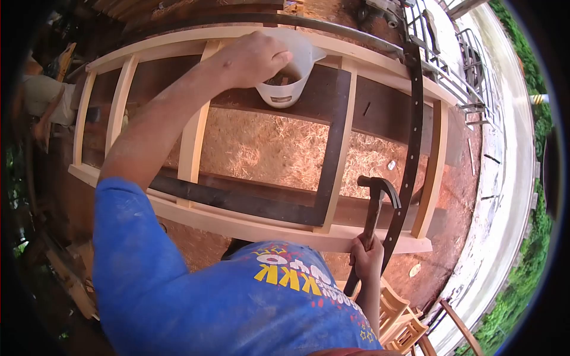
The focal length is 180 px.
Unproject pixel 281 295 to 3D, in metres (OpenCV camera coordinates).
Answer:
(0.001, 0.156, 0.193)

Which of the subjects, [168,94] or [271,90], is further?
[271,90]

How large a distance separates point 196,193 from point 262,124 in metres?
0.980

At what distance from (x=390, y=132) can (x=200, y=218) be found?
0.609 m

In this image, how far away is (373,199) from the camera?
376 millimetres

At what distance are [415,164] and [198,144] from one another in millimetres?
557

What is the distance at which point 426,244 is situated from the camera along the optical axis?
1.407ft

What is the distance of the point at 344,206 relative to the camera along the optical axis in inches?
20.42

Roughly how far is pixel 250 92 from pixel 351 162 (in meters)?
1.050

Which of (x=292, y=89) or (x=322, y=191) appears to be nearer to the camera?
(x=292, y=89)

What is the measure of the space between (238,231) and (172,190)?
0.692 feet

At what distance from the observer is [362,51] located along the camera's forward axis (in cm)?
36.4

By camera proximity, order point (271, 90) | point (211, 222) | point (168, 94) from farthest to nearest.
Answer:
point (211, 222)
point (271, 90)
point (168, 94)

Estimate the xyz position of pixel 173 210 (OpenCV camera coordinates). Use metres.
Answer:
(-0.289, 0.101, 0.423)

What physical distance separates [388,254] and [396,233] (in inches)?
2.41

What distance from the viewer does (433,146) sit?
1.417 feet

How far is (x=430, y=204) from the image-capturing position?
425 mm

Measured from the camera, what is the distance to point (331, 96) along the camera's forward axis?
48.5cm

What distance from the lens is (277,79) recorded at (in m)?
0.458

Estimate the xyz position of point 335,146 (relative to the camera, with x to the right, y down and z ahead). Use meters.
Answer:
(0.127, -0.061, 0.410)

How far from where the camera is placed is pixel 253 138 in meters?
1.306

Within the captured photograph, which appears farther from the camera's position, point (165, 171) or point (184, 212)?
point (165, 171)

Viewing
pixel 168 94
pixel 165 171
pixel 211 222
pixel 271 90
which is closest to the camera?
pixel 168 94
